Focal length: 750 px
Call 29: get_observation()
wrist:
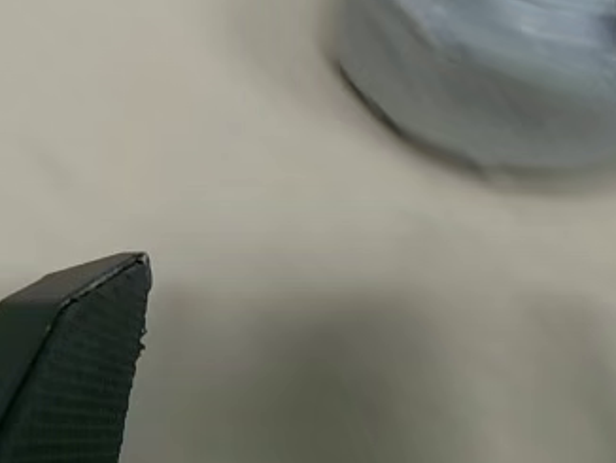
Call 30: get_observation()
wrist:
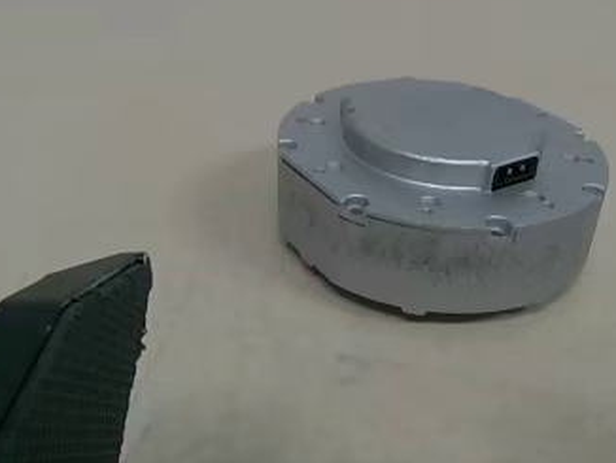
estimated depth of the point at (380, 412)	159mm
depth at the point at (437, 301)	181mm
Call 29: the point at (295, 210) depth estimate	140mm
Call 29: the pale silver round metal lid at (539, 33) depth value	132mm
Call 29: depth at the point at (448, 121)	145mm
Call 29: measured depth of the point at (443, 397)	120mm
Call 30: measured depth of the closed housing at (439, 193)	177mm
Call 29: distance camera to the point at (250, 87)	161mm
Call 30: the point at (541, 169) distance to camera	188mm
